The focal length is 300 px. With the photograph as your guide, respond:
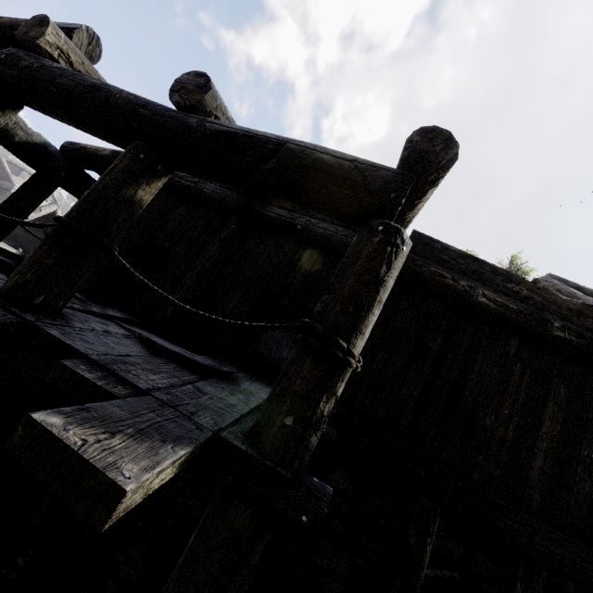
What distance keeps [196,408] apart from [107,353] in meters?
0.82

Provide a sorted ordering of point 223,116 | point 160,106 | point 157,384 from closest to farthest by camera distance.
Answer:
point 157,384, point 160,106, point 223,116

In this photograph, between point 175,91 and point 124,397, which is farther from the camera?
point 175,91

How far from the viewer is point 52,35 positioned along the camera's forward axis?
330 centimetres

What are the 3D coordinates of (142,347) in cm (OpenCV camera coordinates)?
(-149, 50, 287)

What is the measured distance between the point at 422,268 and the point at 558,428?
2563 millimetres

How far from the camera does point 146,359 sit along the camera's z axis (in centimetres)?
251

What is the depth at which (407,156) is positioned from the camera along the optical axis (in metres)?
2.27

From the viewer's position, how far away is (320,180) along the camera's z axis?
2.28 metres

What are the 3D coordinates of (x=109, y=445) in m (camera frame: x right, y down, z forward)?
(-0.76, 0.60, 1.20)

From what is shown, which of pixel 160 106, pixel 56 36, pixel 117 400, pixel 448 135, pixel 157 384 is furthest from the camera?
pixel 56 36

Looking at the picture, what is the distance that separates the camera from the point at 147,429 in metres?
1.44

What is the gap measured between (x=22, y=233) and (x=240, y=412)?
2245 centimetres

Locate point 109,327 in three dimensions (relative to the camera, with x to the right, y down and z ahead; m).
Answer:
(-1.91, 0.32, 3.04)

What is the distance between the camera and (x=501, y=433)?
3.70 meters

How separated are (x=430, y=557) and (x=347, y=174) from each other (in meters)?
9.94

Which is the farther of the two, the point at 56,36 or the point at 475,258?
the point at 475,258

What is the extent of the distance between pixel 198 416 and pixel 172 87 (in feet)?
9.81

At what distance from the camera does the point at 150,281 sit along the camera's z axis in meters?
4.73

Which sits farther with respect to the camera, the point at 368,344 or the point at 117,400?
the point at 368,344

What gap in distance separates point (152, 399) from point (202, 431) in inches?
15.0

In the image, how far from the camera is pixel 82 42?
12.1 ft

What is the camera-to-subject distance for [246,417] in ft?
7.68
